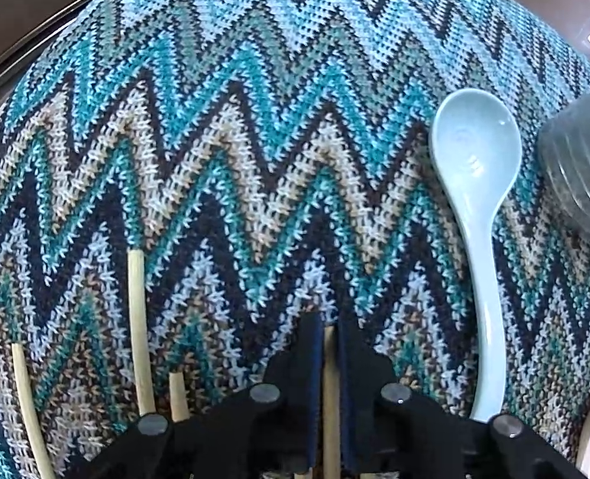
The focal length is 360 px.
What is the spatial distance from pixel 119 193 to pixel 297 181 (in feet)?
0.223

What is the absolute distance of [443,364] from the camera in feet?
0.416

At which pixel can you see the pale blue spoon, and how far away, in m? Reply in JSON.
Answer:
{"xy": [477, 182], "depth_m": 0.138}

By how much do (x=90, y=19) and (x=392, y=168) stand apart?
0.557 feet

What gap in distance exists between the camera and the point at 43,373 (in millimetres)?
102

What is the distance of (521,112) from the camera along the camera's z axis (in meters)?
0.171

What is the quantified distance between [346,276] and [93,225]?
0.313ft

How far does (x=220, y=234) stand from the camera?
12.7cm

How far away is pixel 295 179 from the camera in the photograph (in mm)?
136

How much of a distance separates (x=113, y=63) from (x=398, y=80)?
0.134m

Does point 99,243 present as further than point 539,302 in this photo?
No

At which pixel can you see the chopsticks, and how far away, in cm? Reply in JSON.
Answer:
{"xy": [135, 332], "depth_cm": 11.1}

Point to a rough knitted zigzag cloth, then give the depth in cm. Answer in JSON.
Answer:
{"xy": [240, 136], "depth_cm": 13.7}

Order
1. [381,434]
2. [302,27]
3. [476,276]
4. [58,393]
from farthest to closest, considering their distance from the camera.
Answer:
[302,27] → [476,276] → [58,393] → [381,434]

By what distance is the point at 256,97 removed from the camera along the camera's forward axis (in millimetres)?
142

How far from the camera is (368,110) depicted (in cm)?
15.1

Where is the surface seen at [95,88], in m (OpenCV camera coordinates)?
(-0.087, -0.063, 0.129)

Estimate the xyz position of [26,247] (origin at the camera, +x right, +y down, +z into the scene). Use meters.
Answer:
(-0.104, 0.004, 0.112)

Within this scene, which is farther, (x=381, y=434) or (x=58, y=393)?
(x=58, y=393)

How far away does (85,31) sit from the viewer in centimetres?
13.7
